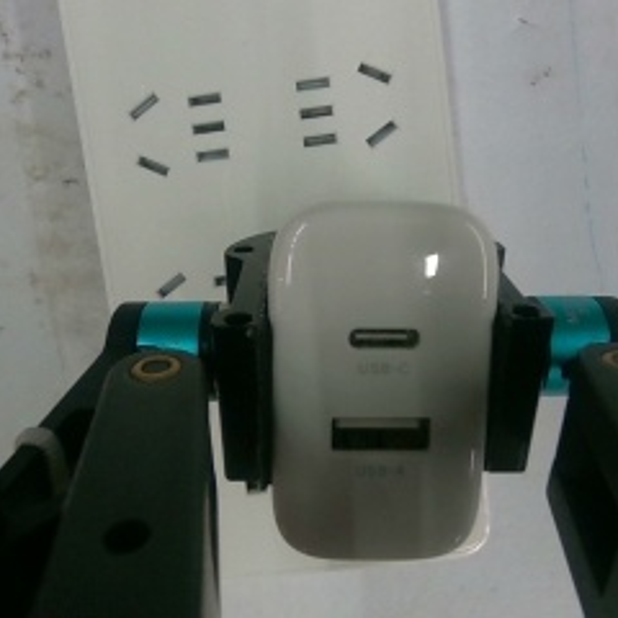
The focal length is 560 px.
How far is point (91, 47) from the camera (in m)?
0.129
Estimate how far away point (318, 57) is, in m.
0.127
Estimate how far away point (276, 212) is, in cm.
13.1
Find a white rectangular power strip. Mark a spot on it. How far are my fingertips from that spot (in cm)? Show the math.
Where the fingertips would meet: at (357, 341), depth: about 11.2 cm
White rectangular power strip: at (266, 127), depth: about 12.9 cm
Ahead = object depth - fingertip depth = 12.9 - 11.2 = 1.7 cm
Right of the fingertips: about -2.0 cm
Down from the fingertips: about -4.8 cm
Total distance = sqrt(ahead^2 + right^2 + down^2) = sqrt(1.7^2 + (-2.0)^2 + (-4.8)^2) = 5.5 cm
